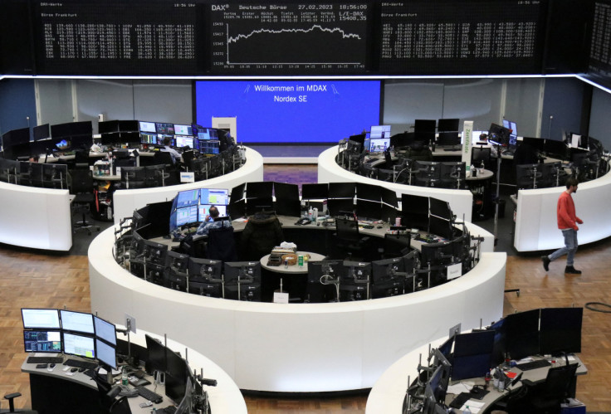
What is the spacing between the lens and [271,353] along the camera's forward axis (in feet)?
26.7

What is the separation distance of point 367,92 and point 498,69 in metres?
2.84

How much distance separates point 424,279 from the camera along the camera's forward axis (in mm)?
9125

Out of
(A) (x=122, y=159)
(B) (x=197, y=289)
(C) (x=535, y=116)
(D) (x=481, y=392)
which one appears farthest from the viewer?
(C) (x=535, y=116)

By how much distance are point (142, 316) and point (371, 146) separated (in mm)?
7792

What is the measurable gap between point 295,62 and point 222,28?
1.55 metres

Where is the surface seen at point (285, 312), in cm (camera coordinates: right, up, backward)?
(-18, -99, -802)

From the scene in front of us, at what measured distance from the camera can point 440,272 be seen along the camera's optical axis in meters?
9.15

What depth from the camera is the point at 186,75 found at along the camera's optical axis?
1664 centimetres

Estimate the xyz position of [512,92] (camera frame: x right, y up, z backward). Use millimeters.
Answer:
(4382, 2424, -18031)

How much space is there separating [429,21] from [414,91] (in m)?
2.10

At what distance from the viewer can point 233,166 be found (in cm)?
1439

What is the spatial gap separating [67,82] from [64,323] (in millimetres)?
11246

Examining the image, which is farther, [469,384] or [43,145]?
[43,145]

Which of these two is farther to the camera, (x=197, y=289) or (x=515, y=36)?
(x=515, y=36)

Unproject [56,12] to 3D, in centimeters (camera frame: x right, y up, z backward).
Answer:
(-472, 368, -1612)

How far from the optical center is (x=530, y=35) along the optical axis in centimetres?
1636

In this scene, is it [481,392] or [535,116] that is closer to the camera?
[481,392]

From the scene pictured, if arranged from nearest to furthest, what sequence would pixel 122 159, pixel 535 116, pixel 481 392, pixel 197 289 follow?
pixel 481 392 < pixel 197 289 < pixel 122 159 < pixel 535 116

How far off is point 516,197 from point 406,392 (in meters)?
6.69

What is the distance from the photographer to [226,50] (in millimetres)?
16406

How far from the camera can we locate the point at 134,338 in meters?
7.52

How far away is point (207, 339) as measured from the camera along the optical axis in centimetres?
822
